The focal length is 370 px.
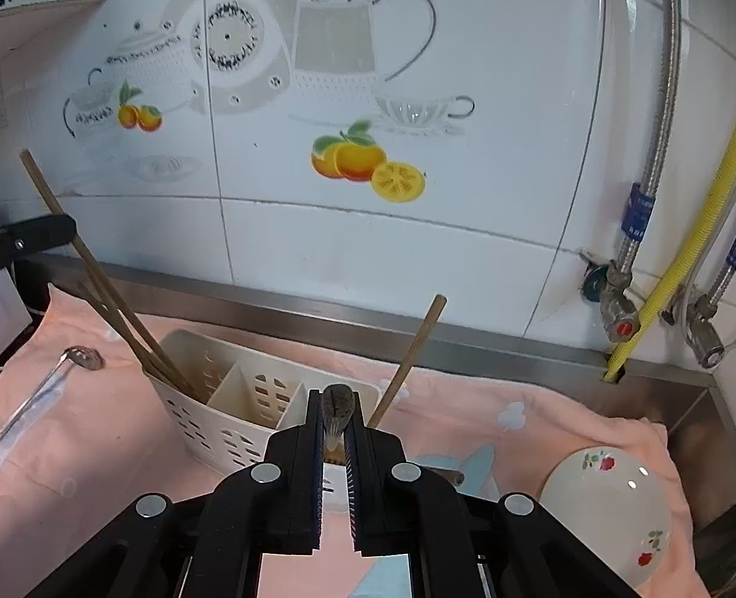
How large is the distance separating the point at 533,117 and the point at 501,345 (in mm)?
223

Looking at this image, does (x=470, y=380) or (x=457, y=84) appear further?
(x=470, y=380)

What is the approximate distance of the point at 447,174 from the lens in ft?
0.95

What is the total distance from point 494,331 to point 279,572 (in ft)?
1.06

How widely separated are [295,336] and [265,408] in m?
0.10

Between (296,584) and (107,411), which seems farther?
(107,411)

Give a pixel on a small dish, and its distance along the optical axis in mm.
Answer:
[611,508], 302 mm

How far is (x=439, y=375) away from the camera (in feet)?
1.25

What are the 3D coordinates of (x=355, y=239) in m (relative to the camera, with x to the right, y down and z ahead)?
(-0.011, -0.056, 0.345)

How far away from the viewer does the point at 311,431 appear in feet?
0.31

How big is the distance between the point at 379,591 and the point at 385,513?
0.946 ft

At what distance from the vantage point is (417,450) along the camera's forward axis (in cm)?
38.2

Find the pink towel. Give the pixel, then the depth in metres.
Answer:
[89, 441], 0.325 metres

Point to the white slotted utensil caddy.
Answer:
[234, 417]

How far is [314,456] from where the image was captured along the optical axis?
8.3 cm

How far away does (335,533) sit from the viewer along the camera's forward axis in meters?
0.30

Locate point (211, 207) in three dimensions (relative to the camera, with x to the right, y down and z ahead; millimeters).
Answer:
(-160, -97, 350)

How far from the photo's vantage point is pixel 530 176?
0.27m

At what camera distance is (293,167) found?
12.25 inches

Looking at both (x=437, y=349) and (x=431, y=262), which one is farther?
(x=437, y=349)

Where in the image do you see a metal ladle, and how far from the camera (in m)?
(85, 359), 0.396 m
